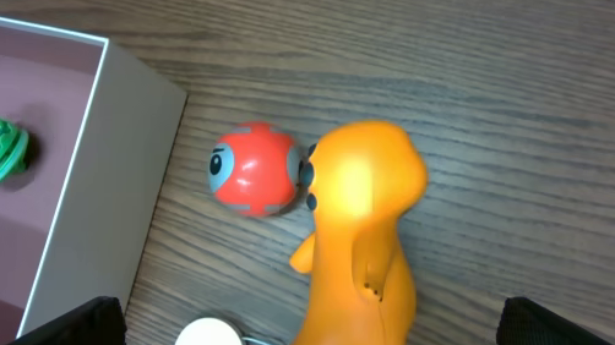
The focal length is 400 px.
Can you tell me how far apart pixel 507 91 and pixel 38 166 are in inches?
13.79

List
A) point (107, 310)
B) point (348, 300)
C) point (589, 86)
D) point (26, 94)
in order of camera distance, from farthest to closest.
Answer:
point (26, 94)
point (589, 86)
point (348, 300)
point (107, 310)

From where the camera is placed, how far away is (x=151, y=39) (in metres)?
0.310

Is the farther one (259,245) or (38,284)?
(259,245)

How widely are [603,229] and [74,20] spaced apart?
1.361 ft

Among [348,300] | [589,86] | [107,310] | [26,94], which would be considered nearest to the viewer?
[107,310]

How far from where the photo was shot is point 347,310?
0.657 feet

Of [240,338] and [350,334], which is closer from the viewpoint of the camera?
[350,334]

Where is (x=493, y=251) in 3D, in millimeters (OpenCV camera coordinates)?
(117, 50, 249)

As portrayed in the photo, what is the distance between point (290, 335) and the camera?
263 millimetres

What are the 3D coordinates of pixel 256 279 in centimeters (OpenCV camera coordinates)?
(-3.5, 7.3, 27.2)

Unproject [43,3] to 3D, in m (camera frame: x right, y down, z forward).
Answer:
(-0.223, -0.144, 0.333)

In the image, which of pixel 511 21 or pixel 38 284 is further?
pixel 511 21

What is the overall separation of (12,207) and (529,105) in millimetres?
386

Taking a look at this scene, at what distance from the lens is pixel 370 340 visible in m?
0.198

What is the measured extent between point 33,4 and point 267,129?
0.260 m

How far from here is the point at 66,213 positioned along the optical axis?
209 mm

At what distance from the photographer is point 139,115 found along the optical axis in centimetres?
24.9

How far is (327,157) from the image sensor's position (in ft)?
0.707

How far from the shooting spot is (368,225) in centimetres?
20.4

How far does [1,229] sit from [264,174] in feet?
0.769

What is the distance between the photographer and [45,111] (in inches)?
12.39

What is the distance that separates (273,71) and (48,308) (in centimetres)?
20.3
